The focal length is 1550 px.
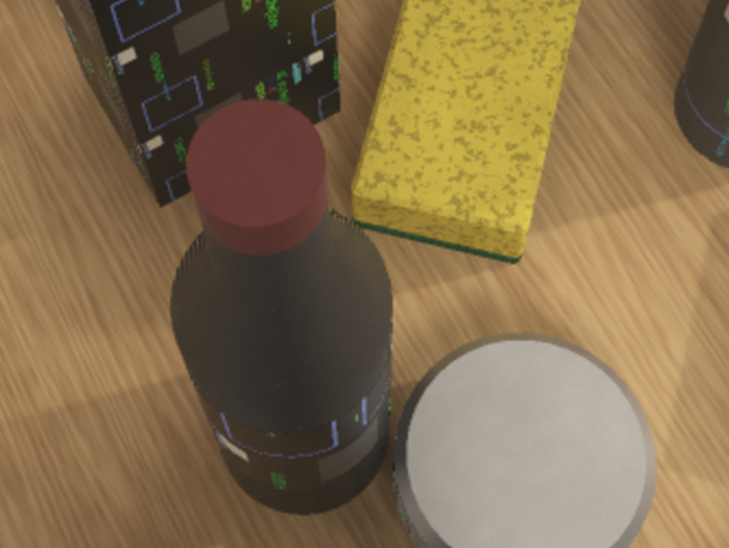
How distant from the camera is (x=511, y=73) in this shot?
55.7cm

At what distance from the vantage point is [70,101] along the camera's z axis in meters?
0.59

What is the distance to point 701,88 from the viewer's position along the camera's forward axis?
1.787 ft

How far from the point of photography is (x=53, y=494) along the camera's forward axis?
1.777 ft
